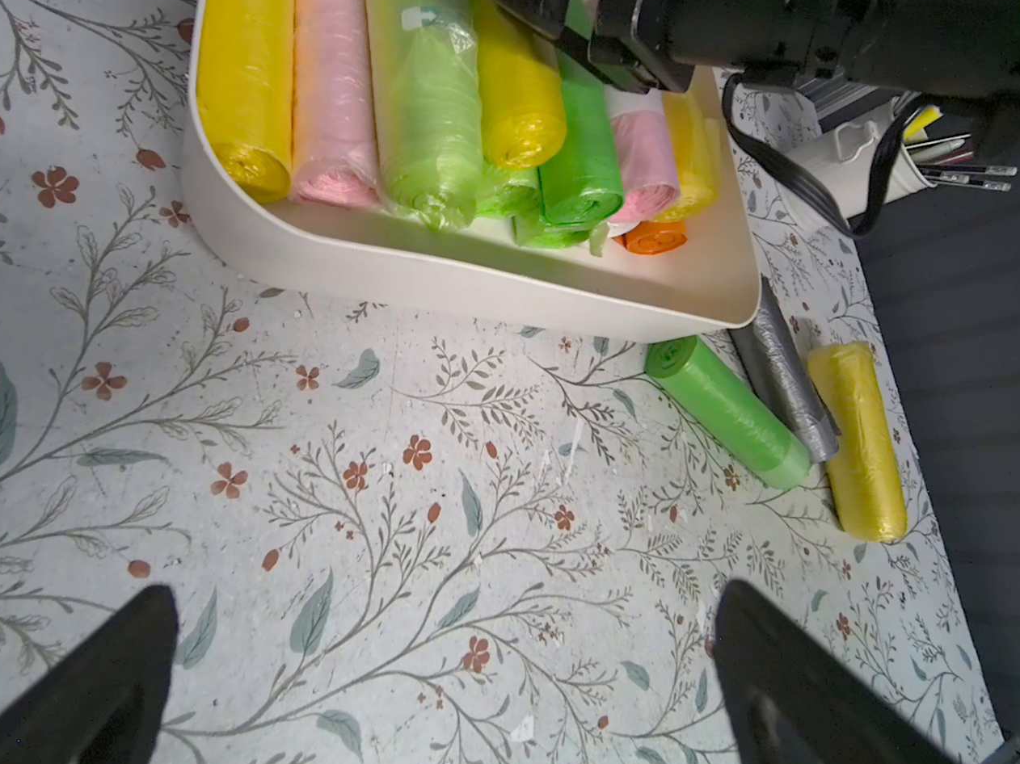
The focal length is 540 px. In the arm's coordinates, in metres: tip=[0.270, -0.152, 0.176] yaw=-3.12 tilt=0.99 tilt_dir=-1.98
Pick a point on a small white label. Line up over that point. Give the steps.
Small white label: pixel (423, 18)
Going straight down, the gripper lands at: (229, 572)
Gap right in the image ≈ 0.033 m
Gap up in the image ≈ 0.212 m
Image right, in the arm's axes = (cos(yaw), sin(yaw)) = (cos(-3.12), sin(-3.12)) = (-1.000, -0.022)
Image up, in the arm's axes = (-sin(yaw), cos(yaw)) = (0.022, -1.000)
Move = gap right * image right + gap up * image up = 0.033 * (-1.000, -0.022) + 0.212 * (0.022, -1.000) = (-0.028, -0.213) m
New position = tip + move = (0.270, -0.152) + (-0.028, -0.213) = (0.242, -0.365) m
Distance to move = sqrt((-0.028)^2 + (-0.213)^2) = 0.215 m
Lined up before the move (within 0.02 m)? 0.215 >= 0.02, so no
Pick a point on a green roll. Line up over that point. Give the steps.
Green roll: pixel (727, 412)
Going straight down, the gripper lands at: (229, 572)
Gap right in the image ≈ 0.317 m
Gap up in the image ≈ 0.088 m
Image right, in the arm's axes = (cos(yaw), sin(yaw)) = (cos(-3.12), sin(-3.12)) = (-1.000, -0.022)
Image up, in the arm's axes = (-sin(yaw), cos(yaw)) = (0.022, -1.000)
Move = gap right * image right + gap up * image up = 0.317 * (-1.000, -0.022) + 0.088 * (0.022, -1.000) = (-0.315, -0.095) m
New position = tip + move = (0.270, -0.152) + (-0.315, -0.095) = (-0.045, -0.247) m
Distance to move = sqrt((-0.315)^2 + (-0.095)^2) = 0.329 m
Lined up before the move (within 0.02 m)? 0.329 >= 0.02, so no
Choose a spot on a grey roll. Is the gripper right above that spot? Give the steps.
Grey roll: pixel (785, 382)
Going straight down, the gripper lands at: (229, 572)
Gap right in the image ≈ 0.403 m
Gap up in the image ≈ 0.119 m
Image right, in the arm's axes = (cos(yaw), sin(yaw)) = (cos(-3.12), sin(-3.12)) = (-1.000, -0.022)
Image up, in the arm's axes = (-sin(yaw), cos(yaw)) = (0.022, -1.000)
Move = gap right * image right + gap up * image up = 0.403 * (-1.000, -0.022) + 0.119 * (0.022, -1.000) = (-0.400, -0.128) m
New position = tip + move = (0.270, -0.152) + (-0.400, -0.128) = (-0.130, -0.280) m
Distance to move = sqrt((-0.400)^2 + (-0.128)^2) = 0.420 m
Lined up (within 0.02 m)? 0.420 >= 0.02, so no
